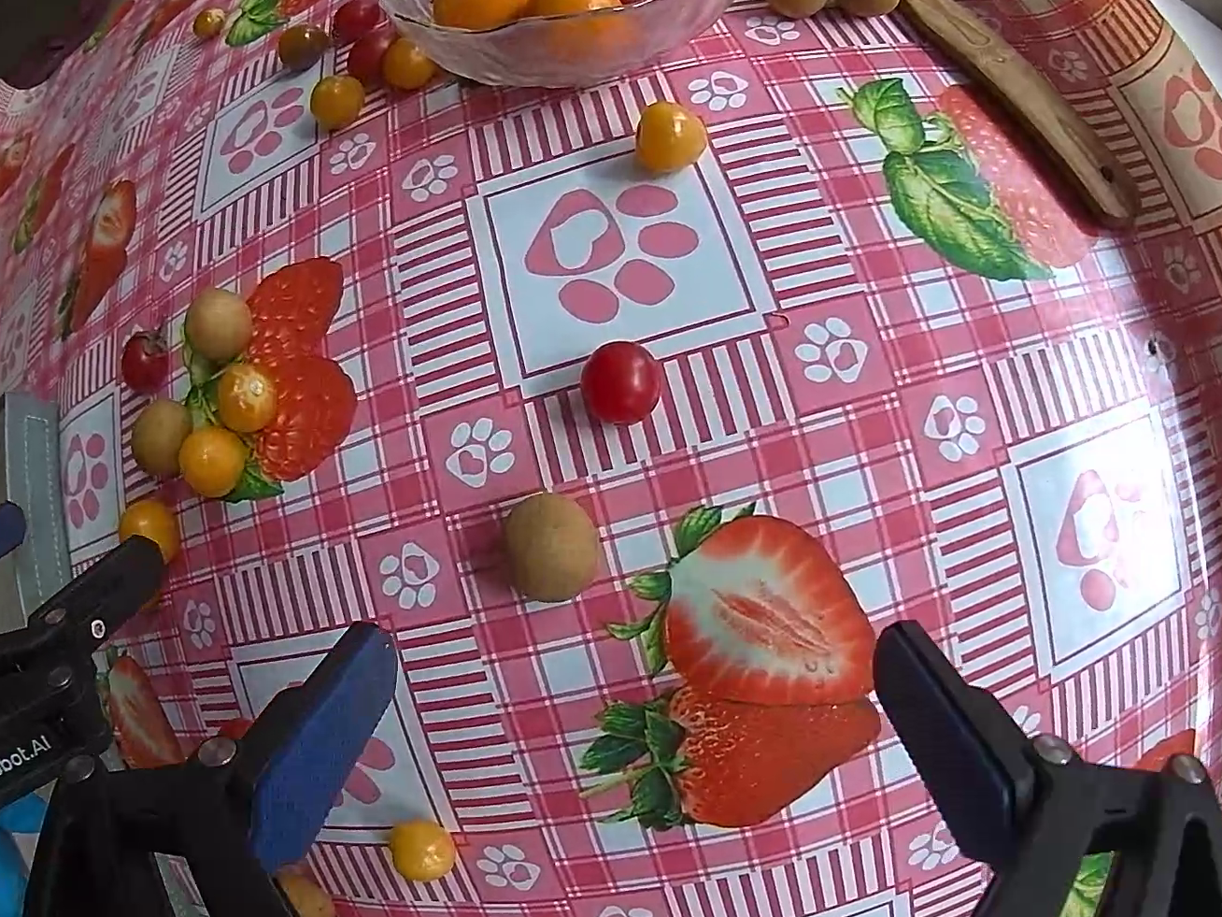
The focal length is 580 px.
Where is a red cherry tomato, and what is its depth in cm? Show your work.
Position in the image: (619, 382)
Edge pixels: (581, 373), (662, 392)
Size in pixels = sqrt((662 - 581)^2 + (392 - 373)^2) = 83 px
Real size: about 2.0 cm
Depth = focal length * real size / size in pixels = 580 * 2.0 / 83 = 14.0 cm
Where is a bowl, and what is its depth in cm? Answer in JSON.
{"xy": [703, 5], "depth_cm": 12.4}
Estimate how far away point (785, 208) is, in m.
0.149
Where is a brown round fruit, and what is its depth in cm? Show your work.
Position in the image: (551, 546)
Edge pixels: (539, 492), (565, 600)
Size in pixels = sqrt((565 - 539)^2 + (600 - 492)^2) = 111 px
Real size: about 2.6 cm
Depth = focal length * real size / size in pixels = 580 * 2.6 / 111 = 13.6 cm
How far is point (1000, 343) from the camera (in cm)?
14.0
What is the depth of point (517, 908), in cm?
13.8
